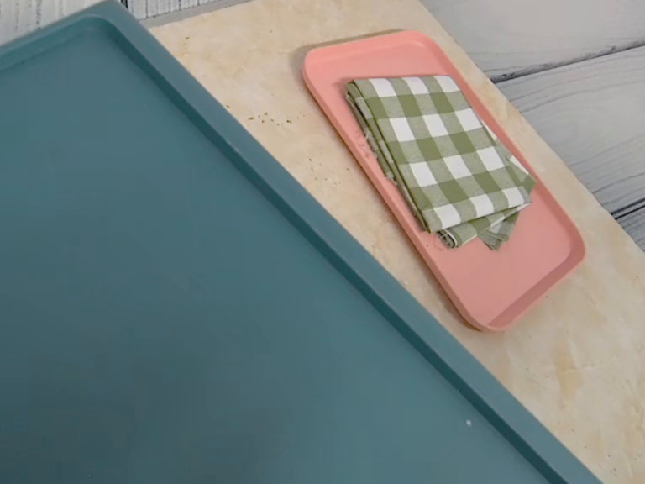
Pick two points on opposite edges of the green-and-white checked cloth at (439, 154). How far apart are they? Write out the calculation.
True size ~ 19.2 cm
Endpoints: (377, 78), (507, 237)
Size in the image = sqrt((507 - 377)**2 + (237 - 78)**2) = 205 px
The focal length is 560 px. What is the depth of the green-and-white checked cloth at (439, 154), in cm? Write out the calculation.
Depth = focal length * true size / size in the image = 560 * 19.2 / 205 = 52.4 cm
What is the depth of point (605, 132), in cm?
69.3
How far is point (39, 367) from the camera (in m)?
0.120
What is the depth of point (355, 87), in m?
0.544
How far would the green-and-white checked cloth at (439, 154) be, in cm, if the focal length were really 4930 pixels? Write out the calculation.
Depth = focal length * true size / size in the image = 4930 * 19.2 / 205 = 461.7 cm
